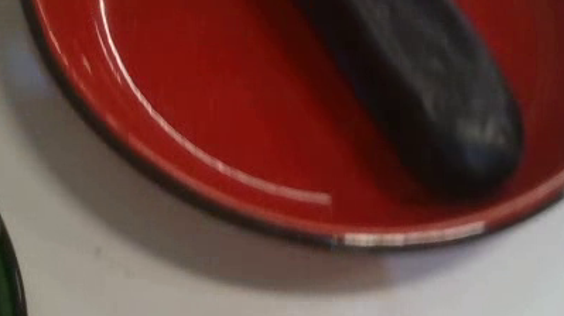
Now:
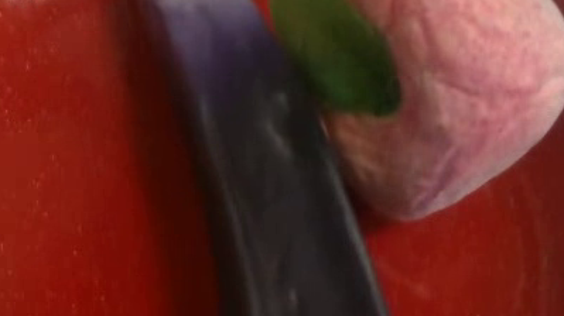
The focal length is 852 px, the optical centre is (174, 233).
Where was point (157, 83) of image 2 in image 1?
out of view
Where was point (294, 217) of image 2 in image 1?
out of view
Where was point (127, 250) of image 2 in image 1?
[253, 37]
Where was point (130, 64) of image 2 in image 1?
out of view
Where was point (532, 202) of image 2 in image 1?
out of view
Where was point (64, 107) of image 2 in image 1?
out of view
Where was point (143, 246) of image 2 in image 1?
[262, 32]
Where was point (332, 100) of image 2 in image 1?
out of view
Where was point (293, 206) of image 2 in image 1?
out of view
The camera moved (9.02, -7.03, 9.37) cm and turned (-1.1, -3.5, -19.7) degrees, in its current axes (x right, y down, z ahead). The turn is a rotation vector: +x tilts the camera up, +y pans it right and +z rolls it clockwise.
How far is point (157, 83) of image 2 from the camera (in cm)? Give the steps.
In image 1: out of view, so can't triangulate
Depth by eye ≈ 26.0 cm
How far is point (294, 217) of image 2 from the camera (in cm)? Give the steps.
In image 1: out of view, so can't triangulate
Depth by eye ≈ 21.6 cm
